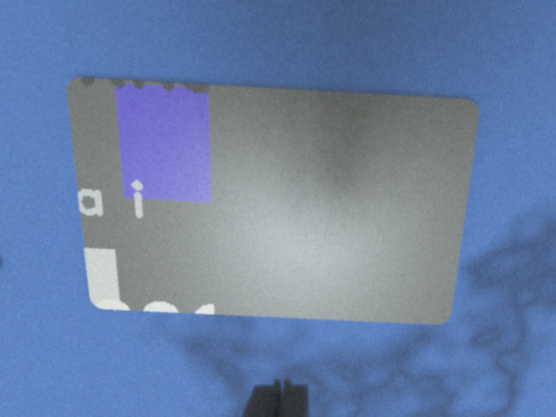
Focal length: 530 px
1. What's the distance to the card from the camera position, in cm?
~11.7 cm
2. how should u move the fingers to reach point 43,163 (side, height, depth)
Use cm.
5.8 cm to the left, then 2.3 cm up, then 4.9 cm forward
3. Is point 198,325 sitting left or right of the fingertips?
left
